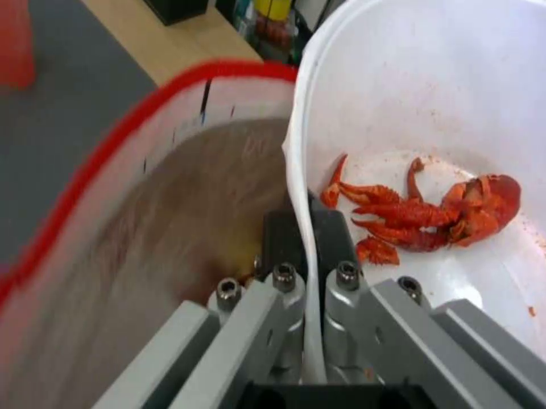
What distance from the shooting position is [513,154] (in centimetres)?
18.7

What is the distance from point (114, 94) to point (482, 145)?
19.00 inches

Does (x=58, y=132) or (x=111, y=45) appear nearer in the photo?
(x=58, y=132)

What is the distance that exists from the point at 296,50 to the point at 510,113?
92.3 centimetres

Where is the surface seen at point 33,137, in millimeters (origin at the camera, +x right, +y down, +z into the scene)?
(-314, -65, 360)

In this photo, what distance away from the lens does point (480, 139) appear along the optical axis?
194 mm

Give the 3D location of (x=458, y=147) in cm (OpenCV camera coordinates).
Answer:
(13.6, -3.1, 20.1)

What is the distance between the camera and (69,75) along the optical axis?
0.420 metres

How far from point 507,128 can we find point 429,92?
0.178ft

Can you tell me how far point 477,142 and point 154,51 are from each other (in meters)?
0.523

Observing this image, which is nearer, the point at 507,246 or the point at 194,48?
the point at 507,246

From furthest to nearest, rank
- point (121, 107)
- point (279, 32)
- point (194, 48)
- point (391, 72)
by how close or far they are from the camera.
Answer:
point (279, 32)
point (194, 48)
point (121, 107)
point (391, 72)

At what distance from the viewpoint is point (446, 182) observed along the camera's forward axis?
0.204m

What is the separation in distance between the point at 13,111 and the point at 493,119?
52.7 centimetres

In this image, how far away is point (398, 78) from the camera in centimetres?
18.0

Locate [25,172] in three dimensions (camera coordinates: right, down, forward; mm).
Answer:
(-306, -29, 340)

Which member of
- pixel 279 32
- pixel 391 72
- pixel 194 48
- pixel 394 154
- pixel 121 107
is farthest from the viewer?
pixel 279 32

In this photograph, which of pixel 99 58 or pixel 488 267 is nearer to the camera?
pixel 488 267

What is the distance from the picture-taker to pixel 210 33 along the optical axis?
0.617m

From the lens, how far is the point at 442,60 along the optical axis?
178 millimetres

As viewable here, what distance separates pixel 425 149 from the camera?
20.5 cm

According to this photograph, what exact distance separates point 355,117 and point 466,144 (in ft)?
0.292

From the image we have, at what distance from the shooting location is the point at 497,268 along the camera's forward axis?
0.193 meters
